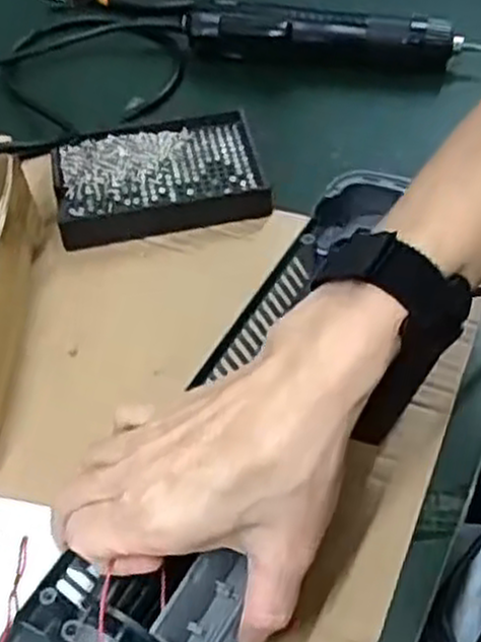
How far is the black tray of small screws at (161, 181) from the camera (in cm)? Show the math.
Endpoints: (55, 198), (258, 162)
Physical size ≈ 13.6 cm
Size in pixels = √((258 - 55)² + (198 - 162)²) = 206 px
Focal length ≈ 810 px
Distance from the camera = focal length · physical size / size in pixels = 810 · 13.6 / 206 = 53.5 cm
